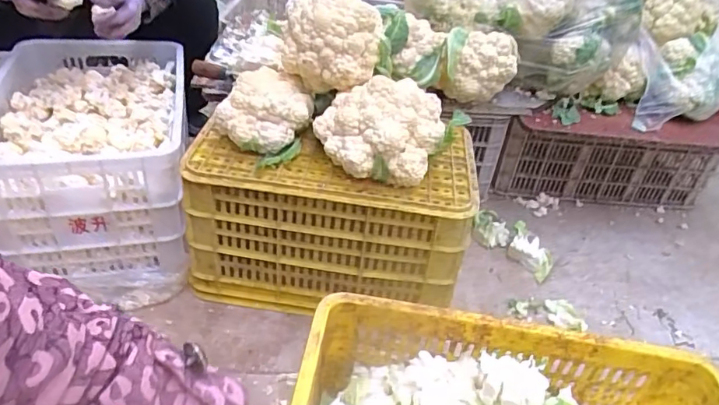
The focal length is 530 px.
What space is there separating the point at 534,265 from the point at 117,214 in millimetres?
890

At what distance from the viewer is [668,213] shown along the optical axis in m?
1.497

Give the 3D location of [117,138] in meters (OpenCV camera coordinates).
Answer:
(-0.490, -0.130, 1.073)

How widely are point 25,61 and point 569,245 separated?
1379mm

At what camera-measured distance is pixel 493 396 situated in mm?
631

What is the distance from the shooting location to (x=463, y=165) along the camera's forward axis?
3.285 feet

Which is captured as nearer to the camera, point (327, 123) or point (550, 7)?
point (327, 123)

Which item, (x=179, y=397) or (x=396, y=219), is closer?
(x=179, y=397)

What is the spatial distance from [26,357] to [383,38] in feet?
2.656

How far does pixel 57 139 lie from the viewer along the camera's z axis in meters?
1.018

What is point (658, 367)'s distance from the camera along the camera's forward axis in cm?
68.9

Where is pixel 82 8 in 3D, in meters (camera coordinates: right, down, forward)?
(-0.565, -0.394, 1.079)

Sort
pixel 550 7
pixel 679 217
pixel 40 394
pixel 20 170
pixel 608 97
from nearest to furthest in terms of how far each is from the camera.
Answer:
1. pixel 40 394
2. pixel 20 170
3. pixel 550 7
4. pixel 608 97
5. pixel 679 217

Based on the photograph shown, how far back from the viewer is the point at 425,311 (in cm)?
69.1

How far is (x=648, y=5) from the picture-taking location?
133.8 centimetres

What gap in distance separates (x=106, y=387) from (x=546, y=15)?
3.725 ft

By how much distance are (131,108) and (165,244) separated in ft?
1.135

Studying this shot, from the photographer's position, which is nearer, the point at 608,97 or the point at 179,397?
the point at 179,397

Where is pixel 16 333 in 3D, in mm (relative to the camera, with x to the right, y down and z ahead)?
(-167, 64, 258)

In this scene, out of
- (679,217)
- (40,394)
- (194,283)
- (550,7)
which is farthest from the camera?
(679,217)

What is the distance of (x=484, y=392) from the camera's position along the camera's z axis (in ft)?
2.095

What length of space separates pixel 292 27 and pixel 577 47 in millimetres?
643

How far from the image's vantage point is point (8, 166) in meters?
0.876
